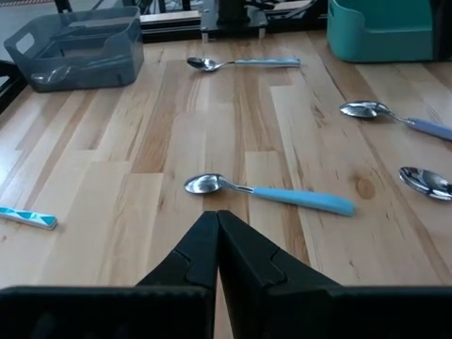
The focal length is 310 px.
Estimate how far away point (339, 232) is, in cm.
25.7
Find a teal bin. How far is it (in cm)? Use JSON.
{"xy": [399, 42], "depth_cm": 42.1}
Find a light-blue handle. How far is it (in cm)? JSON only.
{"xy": [324, 201], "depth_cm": 27.1}
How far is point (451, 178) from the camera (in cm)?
28.5
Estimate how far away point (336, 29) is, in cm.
45.7
